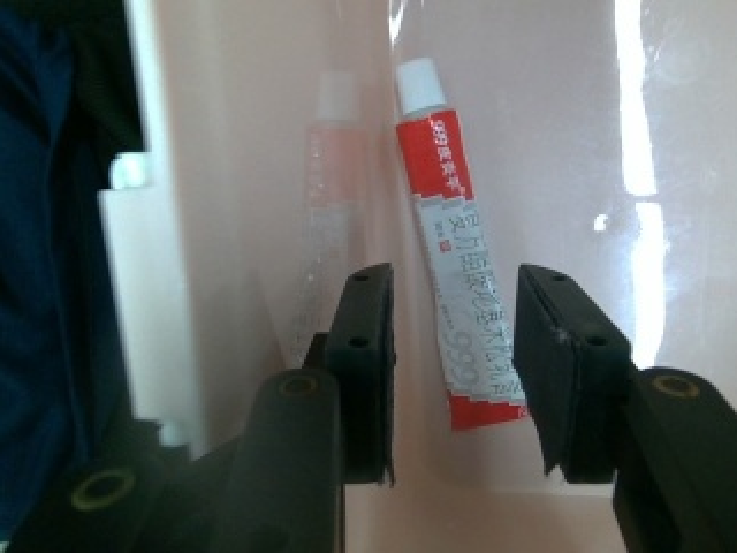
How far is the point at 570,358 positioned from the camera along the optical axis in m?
0.07

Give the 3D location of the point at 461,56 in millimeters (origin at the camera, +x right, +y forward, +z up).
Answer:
(32, 170, 76)

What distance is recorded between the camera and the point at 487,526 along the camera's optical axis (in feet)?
0.65

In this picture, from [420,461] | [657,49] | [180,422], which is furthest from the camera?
[420,461]

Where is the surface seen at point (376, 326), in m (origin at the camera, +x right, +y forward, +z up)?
(0.002, 0.082, -0.008)

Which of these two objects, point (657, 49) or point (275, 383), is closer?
point (275, 383)

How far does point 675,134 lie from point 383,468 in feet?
0.48

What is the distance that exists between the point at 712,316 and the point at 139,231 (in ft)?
0.57

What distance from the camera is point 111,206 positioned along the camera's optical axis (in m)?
0.07

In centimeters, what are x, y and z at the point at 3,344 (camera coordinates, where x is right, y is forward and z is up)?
(-18.5, 26.9, -3.5)

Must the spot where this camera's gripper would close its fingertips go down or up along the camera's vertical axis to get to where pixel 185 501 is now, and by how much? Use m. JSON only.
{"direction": "down", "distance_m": 0.018}

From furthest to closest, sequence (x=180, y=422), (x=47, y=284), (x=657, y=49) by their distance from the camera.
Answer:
(x=47, y=284)
(x=657, y=49)
(x=180, y=422)

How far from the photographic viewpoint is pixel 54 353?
27.8 centimetres

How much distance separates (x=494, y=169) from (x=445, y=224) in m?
0.03

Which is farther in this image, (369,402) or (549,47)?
(549,47)

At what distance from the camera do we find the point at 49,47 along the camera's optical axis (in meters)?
0.30

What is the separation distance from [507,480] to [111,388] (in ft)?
0.75

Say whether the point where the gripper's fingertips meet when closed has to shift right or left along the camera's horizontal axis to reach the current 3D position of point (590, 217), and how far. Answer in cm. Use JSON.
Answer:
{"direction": "right", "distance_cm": 5.8}

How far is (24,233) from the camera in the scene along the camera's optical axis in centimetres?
27.2

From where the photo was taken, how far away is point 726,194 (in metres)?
0.15

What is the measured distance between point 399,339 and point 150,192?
13.2cm

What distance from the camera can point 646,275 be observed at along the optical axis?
0.16m

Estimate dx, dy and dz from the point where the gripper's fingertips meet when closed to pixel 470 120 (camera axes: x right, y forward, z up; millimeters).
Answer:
(18, 61, 63)

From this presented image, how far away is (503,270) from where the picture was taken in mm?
177

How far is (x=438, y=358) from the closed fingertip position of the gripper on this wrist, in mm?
81

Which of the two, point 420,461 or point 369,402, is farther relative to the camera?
point 420,461

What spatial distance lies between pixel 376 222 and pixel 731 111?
0.12 meters
